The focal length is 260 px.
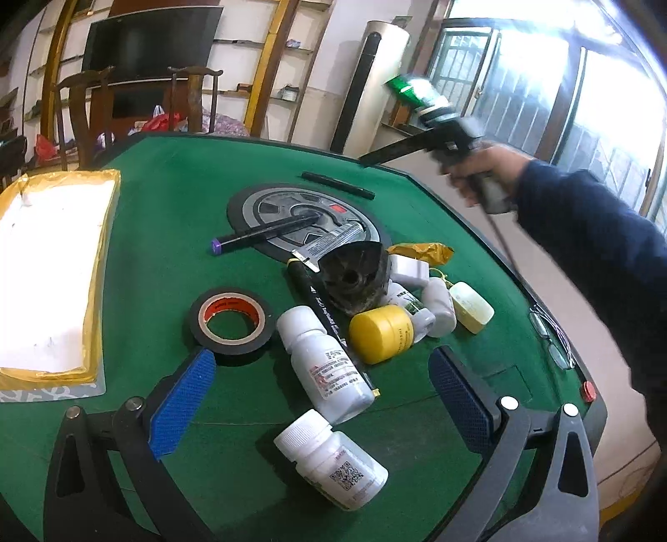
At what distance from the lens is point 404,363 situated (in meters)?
0.193

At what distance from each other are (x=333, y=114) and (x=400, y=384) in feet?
7.618

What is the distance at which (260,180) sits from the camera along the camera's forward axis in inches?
15.52

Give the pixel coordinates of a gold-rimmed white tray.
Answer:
(50, 267)

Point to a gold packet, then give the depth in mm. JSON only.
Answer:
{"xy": [421, 252], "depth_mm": 263}

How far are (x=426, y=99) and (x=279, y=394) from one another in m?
0.292

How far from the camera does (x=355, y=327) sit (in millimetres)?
179

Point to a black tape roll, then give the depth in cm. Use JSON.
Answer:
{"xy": [231, 321], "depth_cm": 18.0}

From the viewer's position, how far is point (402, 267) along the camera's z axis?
231mm

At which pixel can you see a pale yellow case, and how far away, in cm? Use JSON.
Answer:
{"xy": [471, 306], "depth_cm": 24.6}

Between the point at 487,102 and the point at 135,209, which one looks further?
the point at 487,102

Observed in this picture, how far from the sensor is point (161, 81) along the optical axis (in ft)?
4.200

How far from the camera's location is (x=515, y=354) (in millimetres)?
241

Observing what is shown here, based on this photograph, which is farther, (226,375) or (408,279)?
(408,279)

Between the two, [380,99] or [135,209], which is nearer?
[135,209]

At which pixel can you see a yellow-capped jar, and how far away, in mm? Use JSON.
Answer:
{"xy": [382, 333], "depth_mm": 162}

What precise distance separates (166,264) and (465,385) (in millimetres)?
232

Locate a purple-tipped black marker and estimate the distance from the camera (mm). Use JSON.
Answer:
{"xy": [262, 235], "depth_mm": 261}

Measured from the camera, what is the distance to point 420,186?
69.6cm

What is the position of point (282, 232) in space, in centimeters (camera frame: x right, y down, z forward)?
(-4.2, -4.6, 28.2)

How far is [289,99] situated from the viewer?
1694mm

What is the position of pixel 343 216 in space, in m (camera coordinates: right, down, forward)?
(0.033, -0.084, 0.368)

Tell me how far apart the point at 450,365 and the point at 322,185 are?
41.7 centimetres
